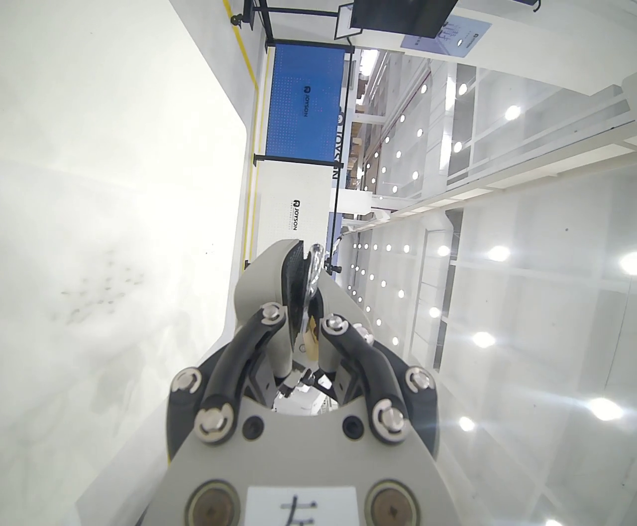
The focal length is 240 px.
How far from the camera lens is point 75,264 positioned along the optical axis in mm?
213

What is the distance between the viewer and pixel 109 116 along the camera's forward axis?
22.4 cm

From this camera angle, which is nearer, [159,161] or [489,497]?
[159,161]

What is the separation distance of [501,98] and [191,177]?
9.14 meters

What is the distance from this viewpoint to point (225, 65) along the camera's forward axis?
189.3 centimetres

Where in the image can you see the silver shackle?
[314,258]

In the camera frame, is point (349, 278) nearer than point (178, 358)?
No

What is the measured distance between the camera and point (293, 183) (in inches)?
124.90

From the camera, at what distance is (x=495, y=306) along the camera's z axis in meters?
6.55

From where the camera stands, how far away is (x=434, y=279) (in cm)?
847.7

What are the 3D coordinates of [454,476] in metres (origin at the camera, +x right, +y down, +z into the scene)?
(4.232, 6.217, 6.449)

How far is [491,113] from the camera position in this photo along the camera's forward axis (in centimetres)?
643.2

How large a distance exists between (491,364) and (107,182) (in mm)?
8590

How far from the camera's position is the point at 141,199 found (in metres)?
0.29

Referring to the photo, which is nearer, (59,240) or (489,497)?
(59,240)

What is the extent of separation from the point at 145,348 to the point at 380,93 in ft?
44.61

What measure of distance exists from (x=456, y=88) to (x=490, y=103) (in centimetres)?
169.9

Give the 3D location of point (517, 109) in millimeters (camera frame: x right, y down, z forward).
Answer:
(5404, -4016, 5730)
